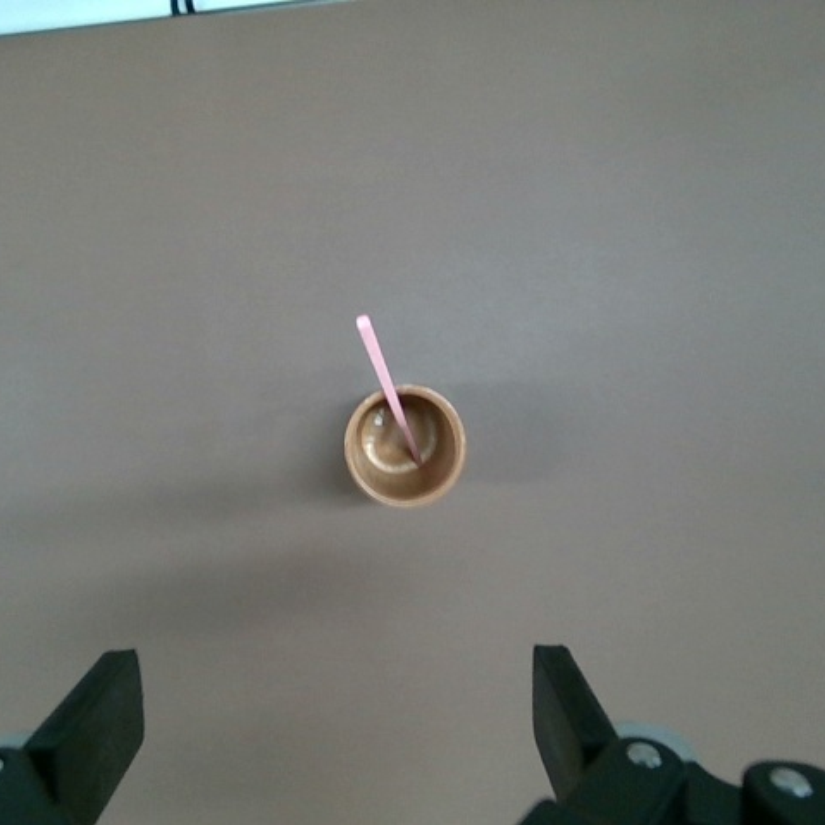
### The gripper must shift which way to line up with the orange-brown cup, left or right?
right

### What is the forward (approach-axis) distance from the jaw tips to the orange-brown cup in cm?
about 39.7 cm

